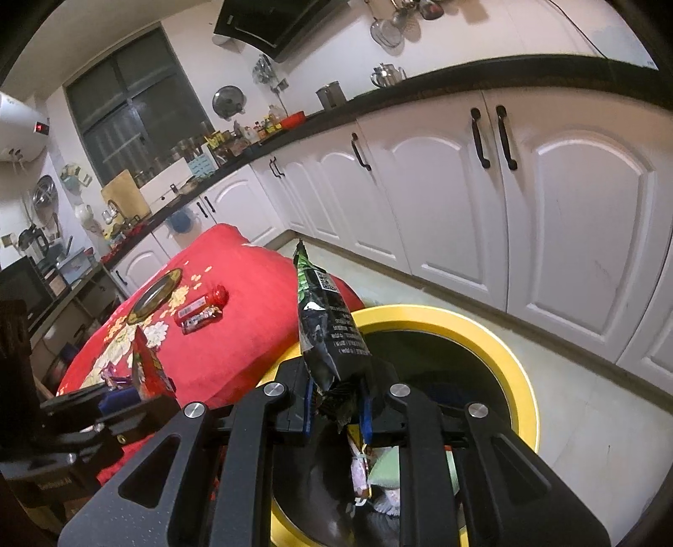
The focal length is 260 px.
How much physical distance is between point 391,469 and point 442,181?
1.944 feet

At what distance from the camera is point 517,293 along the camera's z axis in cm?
55.0

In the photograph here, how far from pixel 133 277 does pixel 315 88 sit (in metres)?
1.773

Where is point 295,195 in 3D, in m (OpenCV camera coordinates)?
(-0.214, -0.445, 1.368)

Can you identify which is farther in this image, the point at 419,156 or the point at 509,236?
the point at 419,156

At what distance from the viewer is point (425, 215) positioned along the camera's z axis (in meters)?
0.684

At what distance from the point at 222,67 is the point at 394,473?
2808 mm

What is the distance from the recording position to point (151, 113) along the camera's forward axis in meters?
1.549

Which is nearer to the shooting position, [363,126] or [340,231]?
[363,126]

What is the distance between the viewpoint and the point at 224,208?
1.611 m

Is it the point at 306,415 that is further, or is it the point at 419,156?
the point at 419,156

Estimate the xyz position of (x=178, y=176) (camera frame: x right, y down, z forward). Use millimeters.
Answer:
(-1337, -859, 1805)

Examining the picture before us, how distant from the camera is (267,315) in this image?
28.4 cm

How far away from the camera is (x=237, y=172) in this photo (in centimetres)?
159.2

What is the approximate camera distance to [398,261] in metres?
0.970

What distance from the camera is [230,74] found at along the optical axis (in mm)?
1683

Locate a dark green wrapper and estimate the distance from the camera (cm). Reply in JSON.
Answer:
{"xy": [326, 333], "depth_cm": 8.5}

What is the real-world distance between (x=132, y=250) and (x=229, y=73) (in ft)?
5.808
